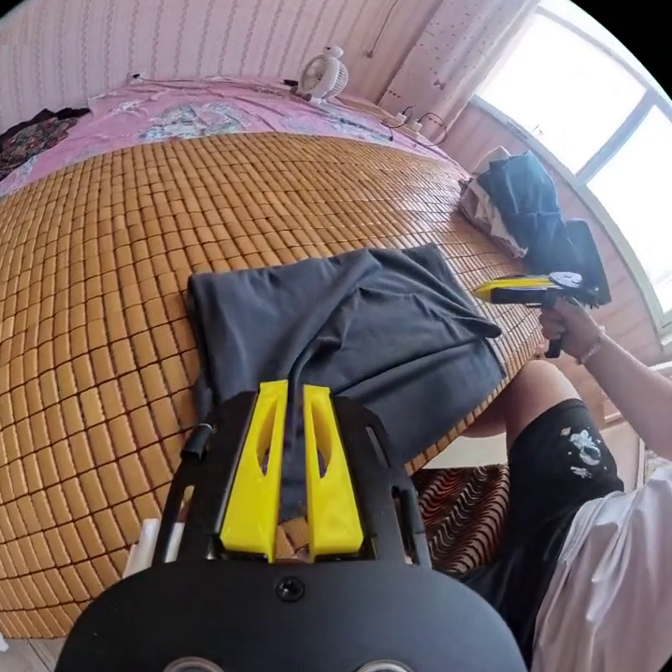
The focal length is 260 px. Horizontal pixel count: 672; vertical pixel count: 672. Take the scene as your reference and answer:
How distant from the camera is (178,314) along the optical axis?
264 millimetres

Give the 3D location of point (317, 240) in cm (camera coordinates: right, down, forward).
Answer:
(-2.7, -15.5, 41.7)

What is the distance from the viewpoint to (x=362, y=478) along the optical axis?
0.072m

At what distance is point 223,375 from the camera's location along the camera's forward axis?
0.237 metres

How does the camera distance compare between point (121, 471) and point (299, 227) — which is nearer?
point (121, 471)

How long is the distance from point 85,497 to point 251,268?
1.069 feet

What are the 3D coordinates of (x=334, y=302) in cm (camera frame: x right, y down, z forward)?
(-0.2, -4.5, 35.1)

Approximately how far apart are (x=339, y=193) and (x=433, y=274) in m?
0.255

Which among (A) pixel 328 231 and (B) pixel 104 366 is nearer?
(B) pixel 104 366

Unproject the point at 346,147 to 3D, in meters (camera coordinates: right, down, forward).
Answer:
(0.047, -0.578, 0.708)

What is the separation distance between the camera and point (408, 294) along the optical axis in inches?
16.76

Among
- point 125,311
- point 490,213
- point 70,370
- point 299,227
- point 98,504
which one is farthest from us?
point 490,213

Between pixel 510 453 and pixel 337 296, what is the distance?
1.391ft

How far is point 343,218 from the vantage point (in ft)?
1.588

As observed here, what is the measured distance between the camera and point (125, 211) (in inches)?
12.33

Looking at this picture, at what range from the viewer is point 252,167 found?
18.90 inches

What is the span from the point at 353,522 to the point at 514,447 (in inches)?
19.71

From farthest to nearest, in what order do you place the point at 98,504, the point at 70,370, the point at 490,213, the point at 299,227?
the point at 490,213 → the point at 299,227 → the point at 70,370 → the point at 98,504

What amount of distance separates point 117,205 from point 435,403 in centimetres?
58.0

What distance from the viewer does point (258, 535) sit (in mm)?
51

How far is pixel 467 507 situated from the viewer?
361 mm

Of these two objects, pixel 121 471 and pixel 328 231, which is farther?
pixel 328 231

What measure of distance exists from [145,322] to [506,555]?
0.563m
